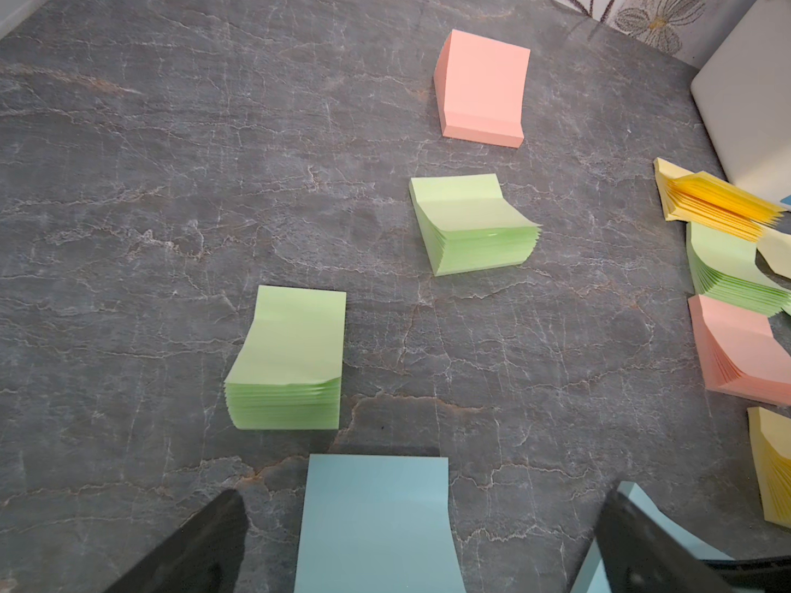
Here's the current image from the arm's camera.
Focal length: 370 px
the move, not forward, that aims the claw at the blue page @ x=377, y=574 (cm)?
Left by 1.8 centimeters, down by 8.9 centimeters.

Project the fingertip-to-blue page @ x=377, y=574 vector onto the approach axis: how long is it (cm)?
3.4 centimeters.

